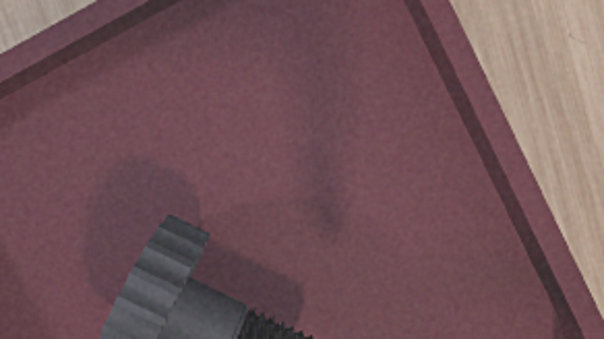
Question: What's the distance to the tray at column 307, row 201 from the camera position?
Answer: 192 millimeters

Question: please estimate depth for the spot at pixel column 104, row 73
Answer: 186 millimeters

Question: Hey, which is nearer the camera, the bolt at column 199, row 321 or the spot at pixel column 118, row 278?
Answer: the bolt at column 199, row 321

Question: At what distance from the camera does the spot at pixel column 218, row 125 appear?
Answer: 188 millimeters

Question: What's the as-the-crow-flies distance from the tray at column 307, row 201 to the bolt at column 199, row 321?
Answer: 53 millimeters

Question: Based on this photo, what's the distance between the spot at pixel column 303, row 5 and the spot at pixel column 152, row 193?
Answer: 78 millimeters

Question: Give the depth of the spot at pixel column 280, row 129 relative to the camera.
Answer: 189 millimeters

Question: If you measured straight from the spot at pixel column 104, row 73 to the spot at pixel column 280, row 129 with a ruler, what would you get?
Answer: 60 millimeters

